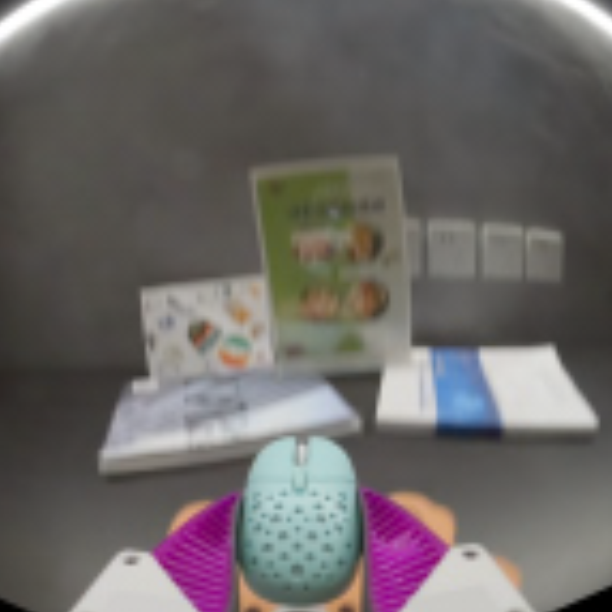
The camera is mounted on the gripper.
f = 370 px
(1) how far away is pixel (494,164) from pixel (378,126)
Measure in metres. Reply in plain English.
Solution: roughly 0.215 m
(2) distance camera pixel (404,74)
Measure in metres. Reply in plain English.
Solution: Depth: 0.539 m.
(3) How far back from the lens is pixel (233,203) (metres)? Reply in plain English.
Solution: I'd estimate 0.592 m.
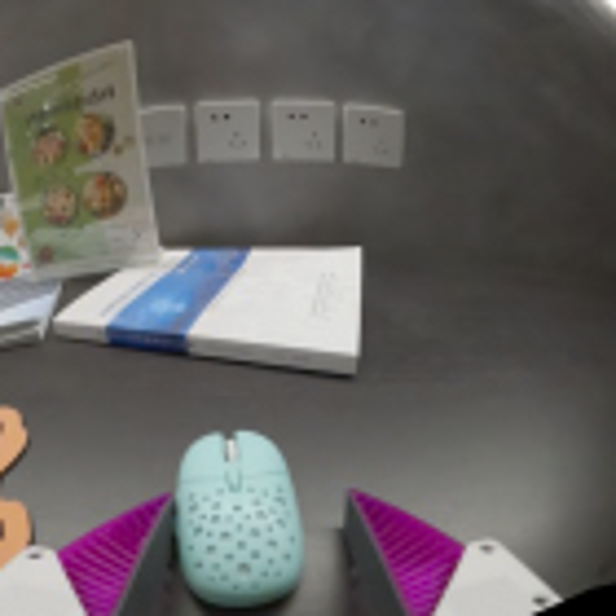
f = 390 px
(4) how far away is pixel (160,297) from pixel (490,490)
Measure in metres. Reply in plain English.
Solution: roughly 0.340 m
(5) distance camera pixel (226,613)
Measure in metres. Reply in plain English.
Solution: Depth: 0.127 m.
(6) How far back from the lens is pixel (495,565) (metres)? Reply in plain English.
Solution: I'd estimate 0.079 m.
